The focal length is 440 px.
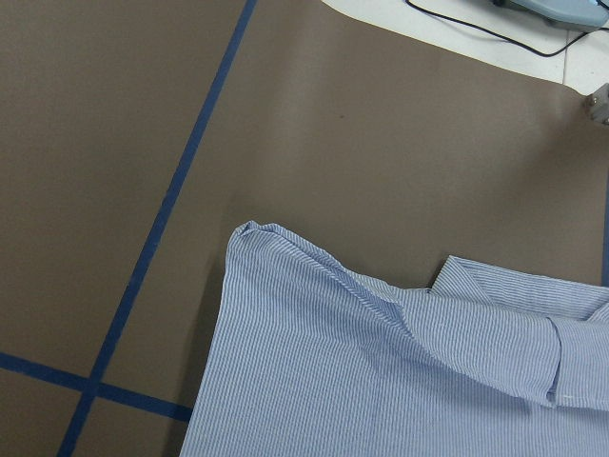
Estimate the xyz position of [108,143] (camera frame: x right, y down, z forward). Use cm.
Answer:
(-16.7, -7.5, 37.7)

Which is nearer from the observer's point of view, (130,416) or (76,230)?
(130,416)

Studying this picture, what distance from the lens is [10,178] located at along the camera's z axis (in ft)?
1.17

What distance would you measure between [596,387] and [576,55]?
475mm

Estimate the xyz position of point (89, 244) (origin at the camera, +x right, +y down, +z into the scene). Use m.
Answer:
(-0.170, 0.010, 0.351)

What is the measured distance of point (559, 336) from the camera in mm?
379

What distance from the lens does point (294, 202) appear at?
1.262 feet

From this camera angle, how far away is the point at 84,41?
1.321ft

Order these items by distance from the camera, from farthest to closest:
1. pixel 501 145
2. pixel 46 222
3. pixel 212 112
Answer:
pixel 501 145 → pixel 212 112 → pixel 46 222

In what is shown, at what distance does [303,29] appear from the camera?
1.441ft

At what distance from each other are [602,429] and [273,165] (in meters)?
0.35

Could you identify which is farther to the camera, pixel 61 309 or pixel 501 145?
pixel 501 145

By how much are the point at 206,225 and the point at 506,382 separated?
276 millimetres

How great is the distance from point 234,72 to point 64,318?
0.841 feet

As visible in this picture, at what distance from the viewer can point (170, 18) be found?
0.42 metres

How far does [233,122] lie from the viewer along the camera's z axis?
0.40m

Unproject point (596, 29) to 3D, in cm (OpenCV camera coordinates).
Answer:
(41.5, -28.7, 62.6)

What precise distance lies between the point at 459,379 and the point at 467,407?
0.02 m

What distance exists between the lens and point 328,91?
1.386ft

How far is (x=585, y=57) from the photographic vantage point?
0.62 metres

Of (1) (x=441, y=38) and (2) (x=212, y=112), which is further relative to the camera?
(1) (x=441, y=38)

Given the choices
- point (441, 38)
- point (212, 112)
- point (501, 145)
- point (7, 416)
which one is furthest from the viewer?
point (441, 38)

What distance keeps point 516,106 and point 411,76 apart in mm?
111
